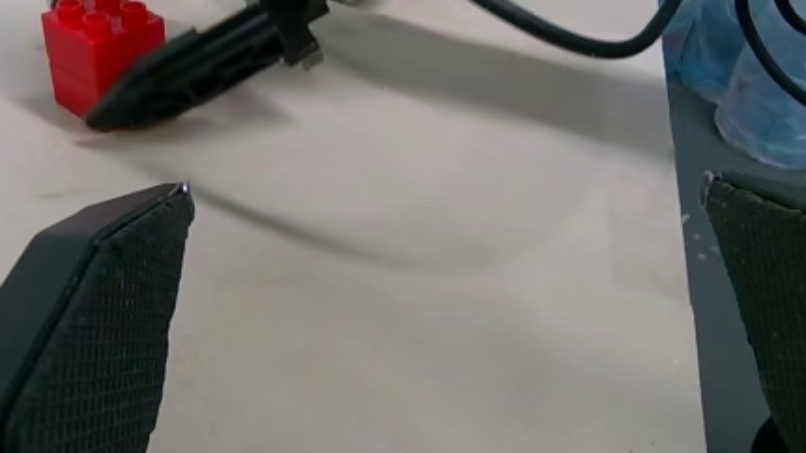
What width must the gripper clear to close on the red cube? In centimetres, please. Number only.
4.1
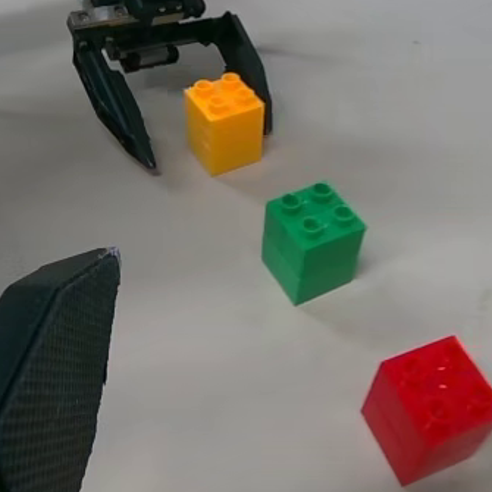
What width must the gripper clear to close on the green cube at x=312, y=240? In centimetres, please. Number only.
4.7
